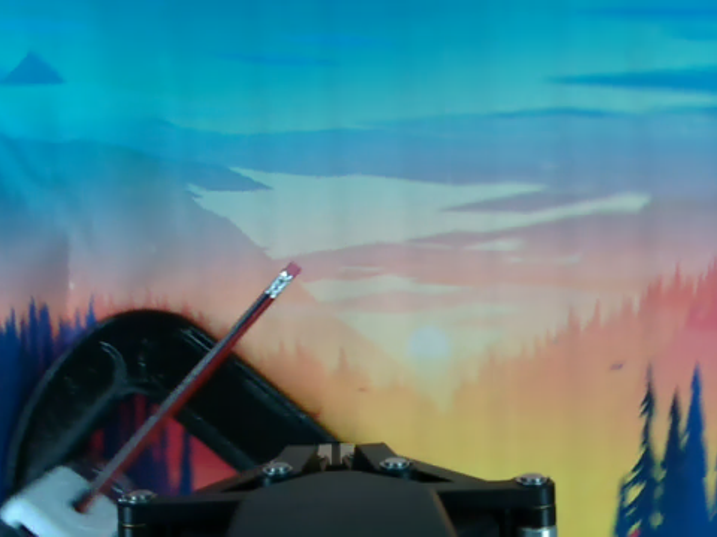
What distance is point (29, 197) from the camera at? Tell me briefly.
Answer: Point (29, 197) has a depth from the camera of 0.371 m.
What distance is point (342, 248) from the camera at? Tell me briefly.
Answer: Point (342, 248) has a depth from the camera of 0.366 m.
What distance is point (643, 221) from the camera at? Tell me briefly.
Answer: Point (643, 221) has a depth from the camera of 0.358 m.
